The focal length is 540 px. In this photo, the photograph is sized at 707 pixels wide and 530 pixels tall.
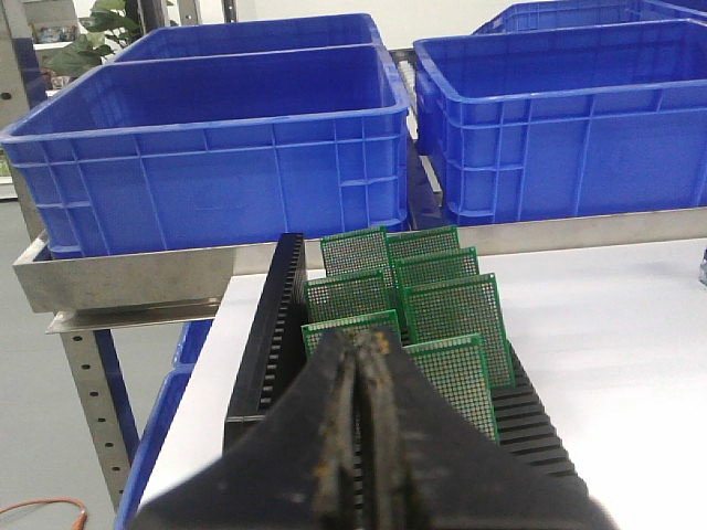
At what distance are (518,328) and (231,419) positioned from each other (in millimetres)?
298

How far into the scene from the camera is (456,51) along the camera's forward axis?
77.0 centimetres

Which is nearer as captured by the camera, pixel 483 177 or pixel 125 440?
pixel 483 177

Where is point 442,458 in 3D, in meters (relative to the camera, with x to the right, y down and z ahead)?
(0.011, 0.026, 0.067)

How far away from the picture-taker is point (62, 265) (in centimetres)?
56.1

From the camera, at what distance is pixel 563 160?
56.3cm

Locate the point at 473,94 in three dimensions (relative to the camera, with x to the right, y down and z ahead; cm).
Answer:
(17.3, -21.6, 79.6)

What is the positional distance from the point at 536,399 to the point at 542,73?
579 millimetres

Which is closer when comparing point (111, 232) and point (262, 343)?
point (262, 343)

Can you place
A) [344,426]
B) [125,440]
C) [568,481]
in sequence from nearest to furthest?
[344,426], [568,481], [125,440]

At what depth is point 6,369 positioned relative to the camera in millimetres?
1612

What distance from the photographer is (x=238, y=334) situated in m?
0.49

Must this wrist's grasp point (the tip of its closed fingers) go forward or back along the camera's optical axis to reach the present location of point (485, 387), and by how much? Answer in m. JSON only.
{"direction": "forward", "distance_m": 0.177}

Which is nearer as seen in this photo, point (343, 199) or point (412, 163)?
point (343, 199)

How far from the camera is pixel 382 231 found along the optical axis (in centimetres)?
44.7

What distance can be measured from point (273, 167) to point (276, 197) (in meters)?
0.03

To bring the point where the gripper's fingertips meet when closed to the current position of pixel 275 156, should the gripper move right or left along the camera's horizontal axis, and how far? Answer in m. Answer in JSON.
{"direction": "left", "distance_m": 0.077}

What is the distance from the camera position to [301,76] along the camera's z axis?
78.3cm

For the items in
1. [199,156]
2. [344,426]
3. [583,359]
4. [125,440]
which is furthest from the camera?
[125,440]

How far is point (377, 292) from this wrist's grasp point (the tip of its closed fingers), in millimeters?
271

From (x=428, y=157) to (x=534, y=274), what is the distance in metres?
0.26

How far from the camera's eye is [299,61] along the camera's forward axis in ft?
2.54

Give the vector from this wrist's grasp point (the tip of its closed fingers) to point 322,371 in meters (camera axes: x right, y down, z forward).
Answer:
(-0.005, -0.012, -0.026)

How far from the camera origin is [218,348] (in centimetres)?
47.0

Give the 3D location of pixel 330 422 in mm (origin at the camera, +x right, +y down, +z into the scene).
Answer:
(-3, 25, 75)

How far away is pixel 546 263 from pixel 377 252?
0.22 meters

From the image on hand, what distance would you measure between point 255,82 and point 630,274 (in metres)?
0.55
